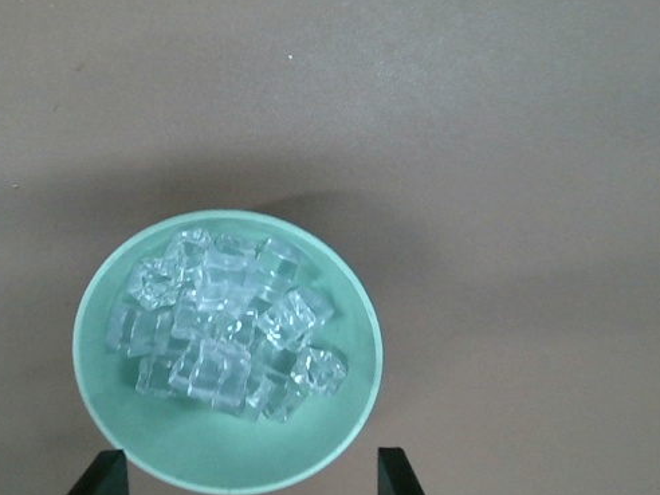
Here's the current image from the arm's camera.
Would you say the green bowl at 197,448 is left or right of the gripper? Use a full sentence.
The lateral correction needed for the green bowl at 197,448 is to the left.

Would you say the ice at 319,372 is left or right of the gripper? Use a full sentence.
The lateral correction needed for the ice at 319,372 is to the right.

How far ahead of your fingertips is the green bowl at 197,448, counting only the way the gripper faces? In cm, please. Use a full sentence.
In the gripper's forward direction, the gap from the tips to the green bowl at 197,448 measures 9.3 cm.

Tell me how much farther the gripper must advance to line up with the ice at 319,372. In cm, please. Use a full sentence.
To be level with the ice at 319,372, the gripper must still advance 9.4 cm.

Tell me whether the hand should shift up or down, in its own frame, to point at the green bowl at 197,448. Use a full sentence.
In gripper coordinates, pointing straight at the green bowl at 197,448 requires the gripper to move down.

